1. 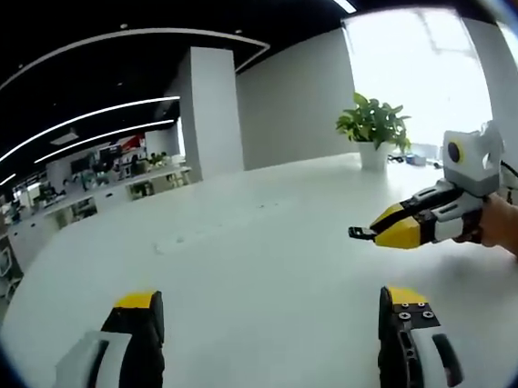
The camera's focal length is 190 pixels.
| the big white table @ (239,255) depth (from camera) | 0.26 meters. |
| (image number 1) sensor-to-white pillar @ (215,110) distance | 2.35 meters. |
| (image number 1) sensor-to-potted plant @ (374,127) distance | 0.68 meters. |
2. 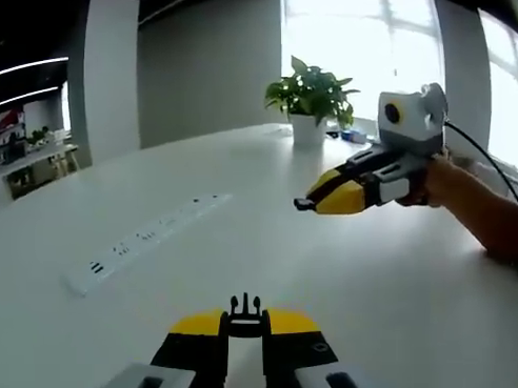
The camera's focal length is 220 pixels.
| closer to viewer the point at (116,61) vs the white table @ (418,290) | The white table @ (418,290). |
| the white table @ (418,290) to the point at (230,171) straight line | 0.46 meters. |
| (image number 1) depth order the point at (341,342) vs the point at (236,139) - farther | The point at (236,139). |
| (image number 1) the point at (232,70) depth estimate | 2.31 meters. |
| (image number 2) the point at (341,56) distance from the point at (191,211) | 2.27 meters. |
